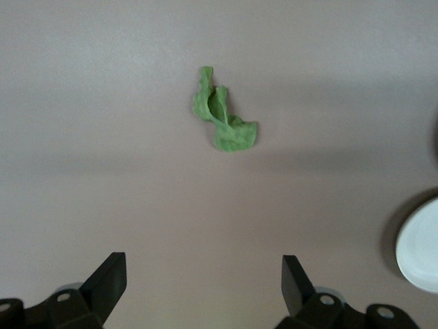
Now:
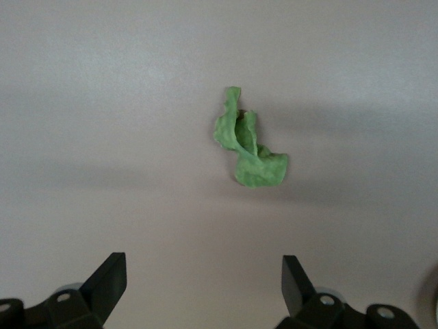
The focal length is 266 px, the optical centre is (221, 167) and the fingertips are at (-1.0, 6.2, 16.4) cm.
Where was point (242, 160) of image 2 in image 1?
[217, 129]
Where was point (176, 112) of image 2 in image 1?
[159, 92]
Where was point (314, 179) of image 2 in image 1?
[282, 142]
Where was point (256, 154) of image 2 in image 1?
[226, 122]
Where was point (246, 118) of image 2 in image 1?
[217, 92]
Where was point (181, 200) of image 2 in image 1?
[170, 168]
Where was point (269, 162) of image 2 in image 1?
[239, 128]
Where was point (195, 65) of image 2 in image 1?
[172, 50]
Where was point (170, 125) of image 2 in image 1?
[155, 104]
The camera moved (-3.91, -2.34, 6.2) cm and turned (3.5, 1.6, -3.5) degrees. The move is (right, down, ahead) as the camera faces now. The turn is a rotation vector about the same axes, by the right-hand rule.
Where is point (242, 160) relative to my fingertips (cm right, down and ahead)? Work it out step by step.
Match in image 1: (217, 129)
Lens distortion: small
With the camera's turn undone = (217, 129) rotated by (-3.5, -1.6, 3.5) degrees = (211, 145)
Parallax in x = 211 - 242 = -31 px
Pixels from centre = 211 - 221 = -10 px
Depth = (focal length * move right - pixels from centre * move ahead) / parallax = (266 * (-3.91) - (-10) * 6.2) / (-31) = (-1040.06 - (-62)) / (-31) = -978.06 / (-31) = 31.6 cm
Right of the camera = (x - centre x) * depth / focal length = (242 - 221) * 31.6 / 266 = 2.5 cm
Down from the camera = (y - centre y) * depth / focal length = (160 - 167) * 31.6 / 266 = -0.8 cm
Offset = (right, down, depth) - fingertips = (2.5, -0.8, 31.6) - (-1.0, 6.2, 16.4) = (3.5, -7.0, 15.2) cm
If I closed now, would that point be between the fingertips? no
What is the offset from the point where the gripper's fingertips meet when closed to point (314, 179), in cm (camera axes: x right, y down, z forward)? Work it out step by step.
Match in image 1: (282, 142)
Lens distortion: small
With the camera's turn undone = (282, 142) rotated by (-3.5, -1.6, 3.5) degrees = (275, 162)
Parallax in x = 275 - 314 = -39 px
Pixels from centre = 275 - 221 = 54 px
Depth = (focal length * move right - pixels from centre * move ahead) / parallax = (266 * (-3.91) - 54 * 6.2) / (-39) = (-1040.06 - 334.8) / (-39) = -1374.86 / (-39) = 35.3 cm
Right of the camera = (x - centre x) * depth / focal length = (314 - 221) * 35.3 / 266 = 12.3 cm
Down from the camera = (y - centre y) * depth / focal length = (179 - 167) * 35.3 / 266 = 1.6 cm
Offset = (right, down, depth) - fingertips = (12.3, 1.6, 35.3) - (-1.0, 6.2, 16.4) = (13.3, -4.6, 18.9) cm
If I closed now, would that point be between the fingertips? no
